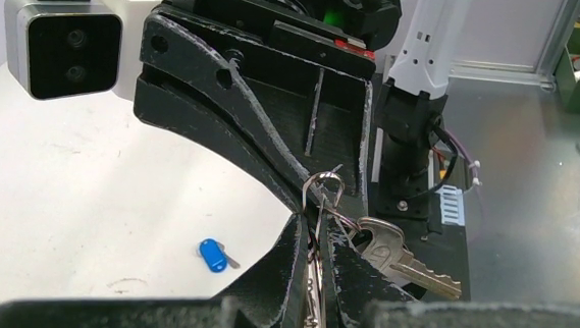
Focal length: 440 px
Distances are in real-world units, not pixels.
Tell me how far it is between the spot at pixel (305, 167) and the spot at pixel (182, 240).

approx. 435 mm

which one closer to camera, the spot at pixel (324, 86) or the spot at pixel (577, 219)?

the spot at pixel (324, 86)

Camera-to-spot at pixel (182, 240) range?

approx. 566 mm

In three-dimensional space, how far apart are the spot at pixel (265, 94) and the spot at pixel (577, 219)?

approx. 539 mm

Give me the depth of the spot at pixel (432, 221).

approx. 561 mm

